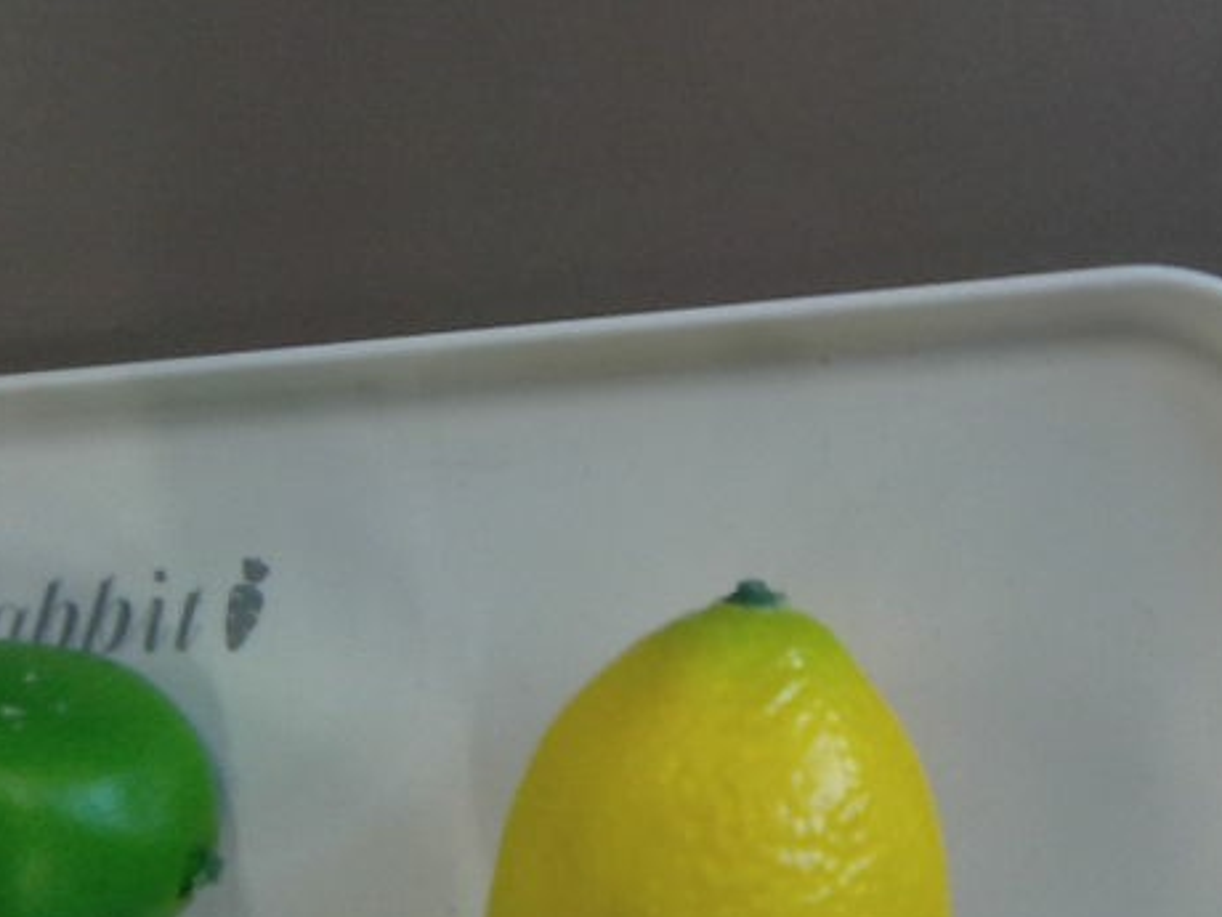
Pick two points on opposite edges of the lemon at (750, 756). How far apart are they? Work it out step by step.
Actual size ≈ 5.7 cm
Endpoints: (535, 756), (917, 756)
Size in pixels = 917 - 535 = 382 px
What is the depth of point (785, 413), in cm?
21.3
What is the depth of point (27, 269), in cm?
24.2
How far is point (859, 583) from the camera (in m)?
0.209
